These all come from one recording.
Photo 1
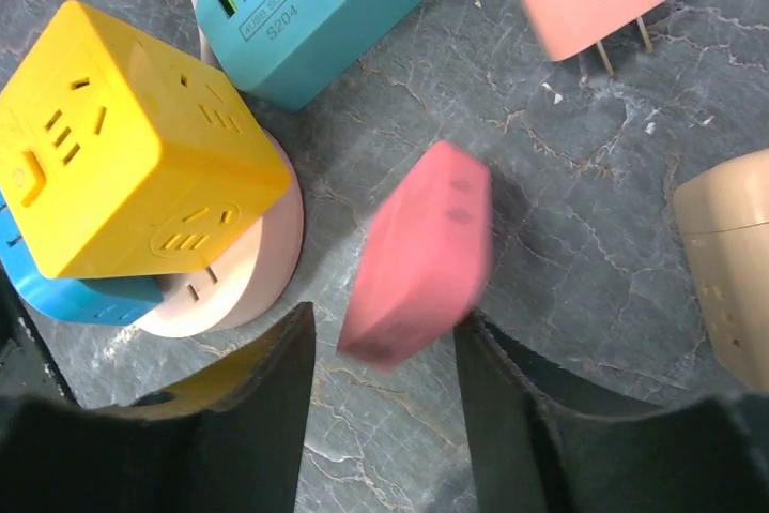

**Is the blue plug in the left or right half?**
left

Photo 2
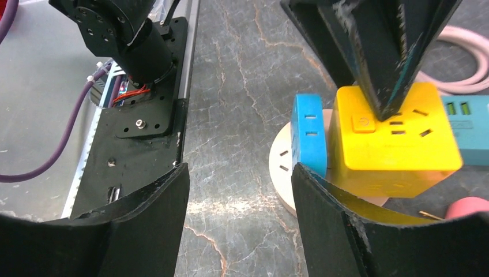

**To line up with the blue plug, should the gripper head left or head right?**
right

